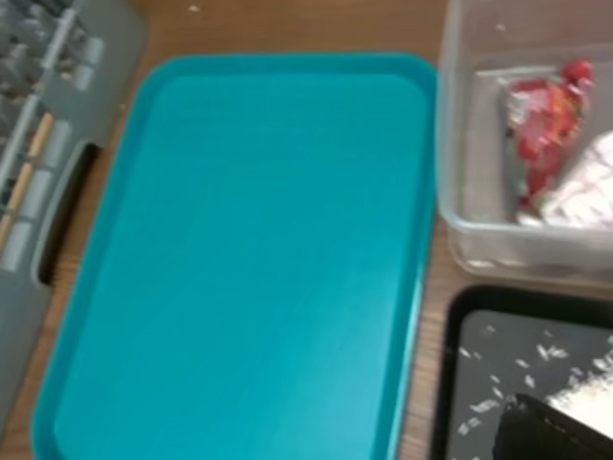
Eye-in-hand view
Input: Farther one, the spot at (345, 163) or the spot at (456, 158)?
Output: the spot at (345, 163)
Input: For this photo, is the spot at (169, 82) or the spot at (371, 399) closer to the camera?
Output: the spot at (371, 399)
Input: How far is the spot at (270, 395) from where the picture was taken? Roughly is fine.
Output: 432 millimeters
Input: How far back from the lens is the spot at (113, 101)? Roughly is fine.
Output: 564 millimeters
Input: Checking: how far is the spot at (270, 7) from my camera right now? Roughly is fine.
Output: 570 millimeters
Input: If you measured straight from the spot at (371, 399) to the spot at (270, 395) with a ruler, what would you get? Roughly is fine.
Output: 77 millimeters
